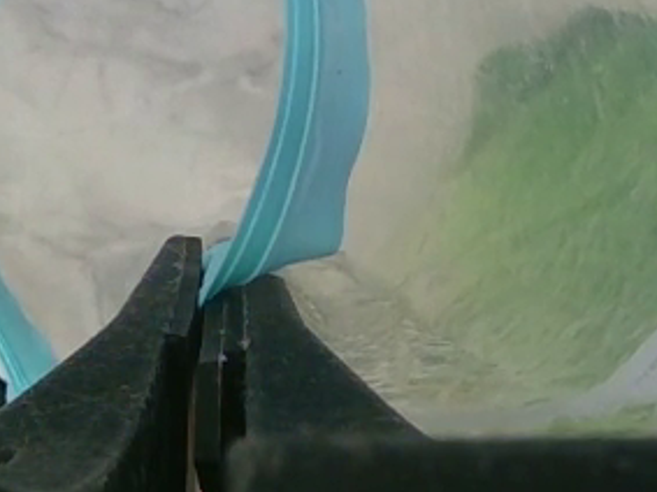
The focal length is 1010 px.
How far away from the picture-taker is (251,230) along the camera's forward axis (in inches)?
5.04

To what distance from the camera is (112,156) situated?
45.9cm

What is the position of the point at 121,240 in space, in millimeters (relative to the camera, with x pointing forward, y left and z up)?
(454, 94, 3)

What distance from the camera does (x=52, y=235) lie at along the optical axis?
467 millimetres

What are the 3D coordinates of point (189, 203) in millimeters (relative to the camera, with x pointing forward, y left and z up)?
(444, 62, 20)

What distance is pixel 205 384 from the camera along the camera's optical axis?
0.091 meters

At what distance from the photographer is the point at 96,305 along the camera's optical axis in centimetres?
45.7

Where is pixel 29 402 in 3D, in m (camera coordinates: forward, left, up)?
(0.086, 0.026, -0.013)

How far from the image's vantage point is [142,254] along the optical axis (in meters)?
0.451

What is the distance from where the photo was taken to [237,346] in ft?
0.333

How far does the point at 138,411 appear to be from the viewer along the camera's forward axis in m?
0.083

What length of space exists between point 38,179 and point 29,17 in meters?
0.084

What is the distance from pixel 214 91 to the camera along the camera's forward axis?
1.453ft
